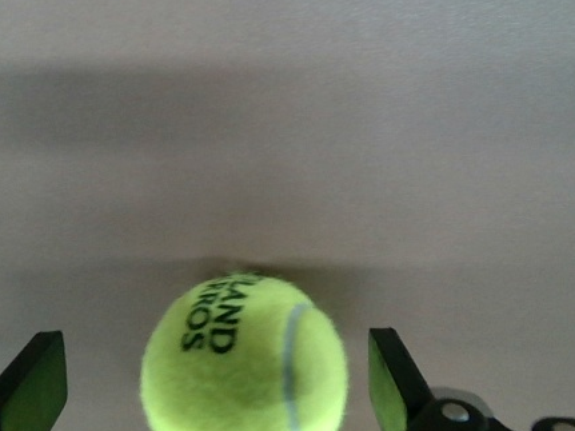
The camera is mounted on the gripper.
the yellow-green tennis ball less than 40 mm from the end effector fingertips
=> Yep
